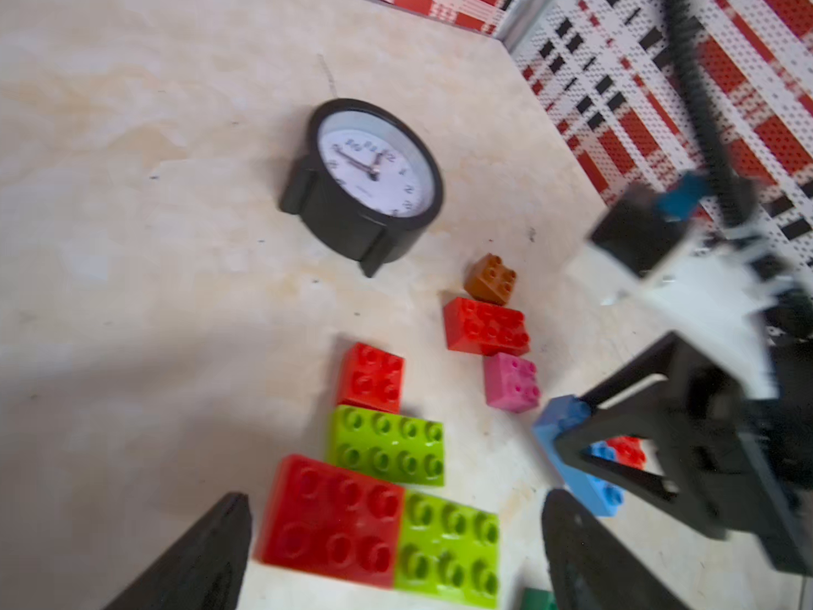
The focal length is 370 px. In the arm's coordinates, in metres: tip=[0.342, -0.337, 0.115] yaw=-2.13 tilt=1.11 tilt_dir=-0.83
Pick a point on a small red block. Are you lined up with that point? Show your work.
Small red block: at (373, 377)
Spot straight below the gripper: (332, 521)
Gap right in the image: about 0.031 m
Gap up in the image: about 0.068 m
Image right, in the arm's axes = (cos(yaw), sin(yaw)) = (cos(-2.13), sin(-2.13)) = (-0.531, -0.848)
Image up, in the arm's axes = (-sin(yaw), cos(yaw)) = (0.848, -0.531)
Move = gap right * image right + gap up * image up = 0.031 * (-0.531, -0.848) + 0.068 * (0.848, -0.531) = (0.041, -0.062) m
Target = tip + move = (0.342, -0.337) + (0.041, -0.062) = (0.383, -0.399) m
Length of the move = sqrt(0.041^2 + (-0.062)^2) = 0.074 m
Lined up (within 0.02 m)? 0.074 >= 0.02, so no
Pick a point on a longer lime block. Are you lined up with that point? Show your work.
Longer lime block: at (387, 445)
Spot straight below the gripper: (332, 521)
Gap right in the image: about 0.041 m
Gap up in the image: about 0.035 m
Image right, in the arm's axes = (cos(yaw), sin(yaw)) = (cos(-2.13), sin(-2.13)) = (-0.531, -0.848)
Image up, in the arm's axes = (-sin(yaw), cos(yaw)) = (0.848, -0.531)
Move = gap right * image right + gap up * image up = 0.041 * (-0.531, -0.848) + 0.035 * (0.848, -0.531) = (0.008, -0.053) m
Target = tip + move = (0.342, -0.337) + (0.008, -0.053) = (0.350, -0.390) m
Length of the move = sqrt(0.008^2 + (-0.053)^2) = 0.054 m
Lined up (within 0.02 m)? 0.054 >= 0.02, so no
